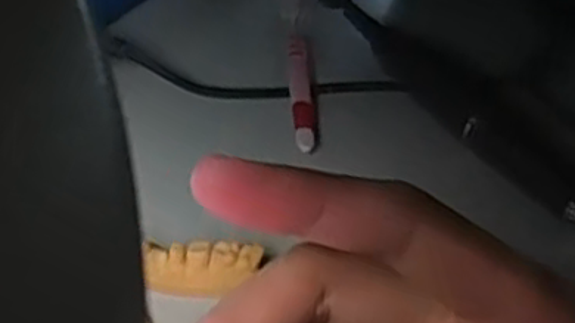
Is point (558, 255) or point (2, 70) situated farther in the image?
point (2, 70)

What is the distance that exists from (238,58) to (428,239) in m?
0.321

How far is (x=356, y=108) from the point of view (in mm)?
455

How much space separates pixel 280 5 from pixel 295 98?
122 mm

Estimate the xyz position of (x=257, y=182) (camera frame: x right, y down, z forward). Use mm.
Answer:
(-6, 4, 188)

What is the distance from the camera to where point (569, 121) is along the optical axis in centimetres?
45.6

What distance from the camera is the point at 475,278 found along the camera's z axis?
0.202 meters

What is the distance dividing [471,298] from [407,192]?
0.093 feet

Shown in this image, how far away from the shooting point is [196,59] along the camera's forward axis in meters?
0.501

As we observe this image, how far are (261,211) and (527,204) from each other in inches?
9.12

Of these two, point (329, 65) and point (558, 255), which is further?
point (329, 65)

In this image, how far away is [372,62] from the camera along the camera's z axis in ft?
1.557

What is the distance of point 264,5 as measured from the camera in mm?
554

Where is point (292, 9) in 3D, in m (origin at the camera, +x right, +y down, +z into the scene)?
(0.003, -0.094, 0.542)

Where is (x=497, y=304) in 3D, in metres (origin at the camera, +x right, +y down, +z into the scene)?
(0.048, 0.032, 0.203)

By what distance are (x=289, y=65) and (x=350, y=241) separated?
287 millimetres

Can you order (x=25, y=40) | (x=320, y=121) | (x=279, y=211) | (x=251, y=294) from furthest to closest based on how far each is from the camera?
(x=25, y=40)
(x=320, y=121)
(x=251, y=294)
(x=279, y=211)

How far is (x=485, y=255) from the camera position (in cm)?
20.3

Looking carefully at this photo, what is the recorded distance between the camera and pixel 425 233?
0.197m

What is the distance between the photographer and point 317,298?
21.8 cm

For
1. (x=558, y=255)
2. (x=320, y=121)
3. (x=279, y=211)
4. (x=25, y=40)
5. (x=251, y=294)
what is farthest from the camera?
(x=25, y=40)

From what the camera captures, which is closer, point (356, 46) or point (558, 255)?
point (558, 255)
